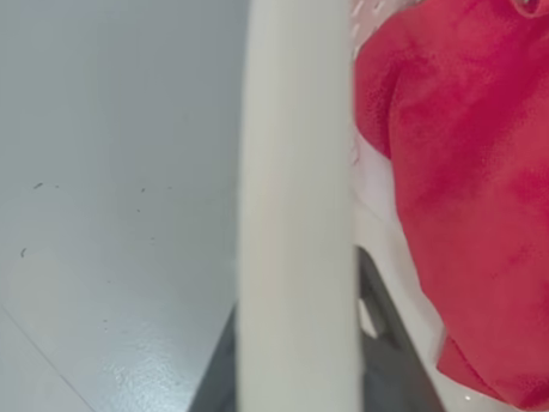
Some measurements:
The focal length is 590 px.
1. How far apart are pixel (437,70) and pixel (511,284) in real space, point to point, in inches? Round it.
About 3 inches.
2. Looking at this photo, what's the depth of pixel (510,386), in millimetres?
About 184 millimetres.
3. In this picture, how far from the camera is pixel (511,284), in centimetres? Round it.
About 18 centimetres.
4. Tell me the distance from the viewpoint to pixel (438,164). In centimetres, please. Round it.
About 19 centimetres.
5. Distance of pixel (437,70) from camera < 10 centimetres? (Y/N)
N.
